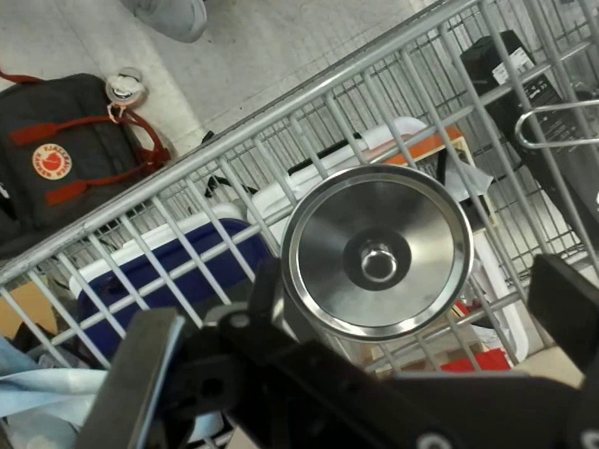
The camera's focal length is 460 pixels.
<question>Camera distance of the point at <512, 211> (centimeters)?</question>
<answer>95.3 centimeters</answer>
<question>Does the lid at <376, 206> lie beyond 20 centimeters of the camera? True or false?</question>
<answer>true</answer>
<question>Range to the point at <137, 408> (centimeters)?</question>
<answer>8.9 centimeters</answer>
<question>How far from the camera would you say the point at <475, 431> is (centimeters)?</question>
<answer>8.0 centimeters</answer>
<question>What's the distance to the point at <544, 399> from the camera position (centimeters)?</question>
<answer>8.7 centimeters</answer>
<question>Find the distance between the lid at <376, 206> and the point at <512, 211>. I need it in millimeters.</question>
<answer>819 millimeters</answer>
